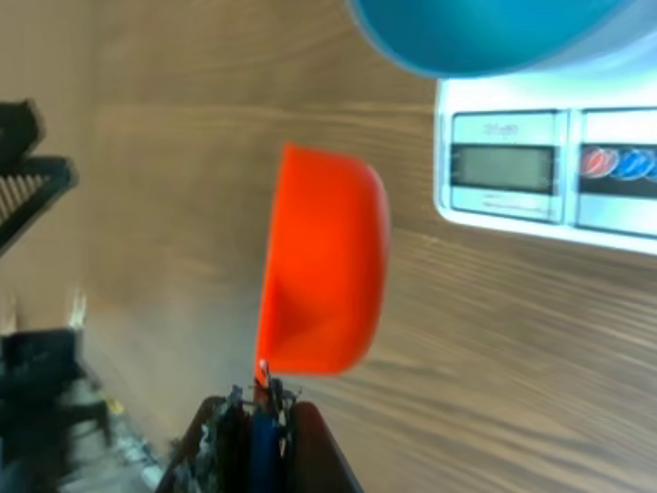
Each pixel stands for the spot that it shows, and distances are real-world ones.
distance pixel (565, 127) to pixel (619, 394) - 0.128 m
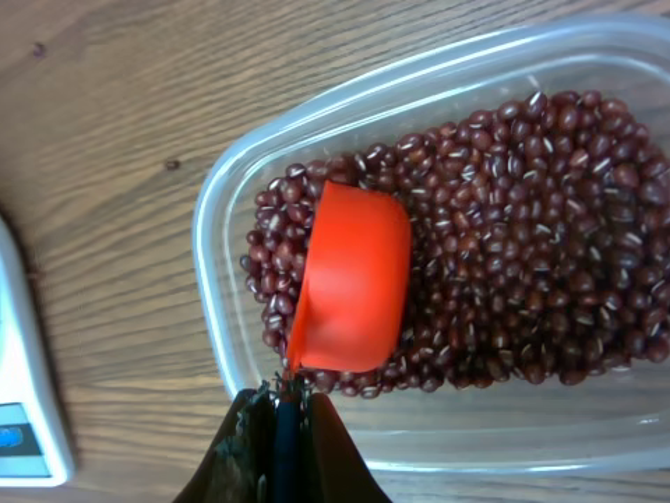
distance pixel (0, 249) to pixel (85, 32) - 0.143 m
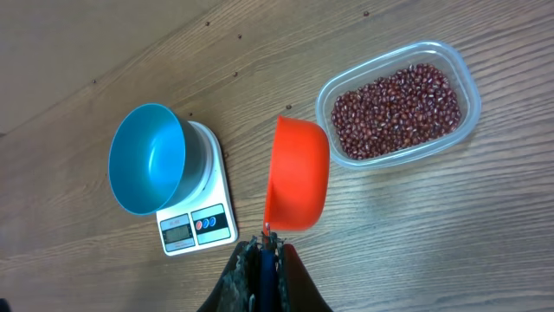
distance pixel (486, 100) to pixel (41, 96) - 0.930 m
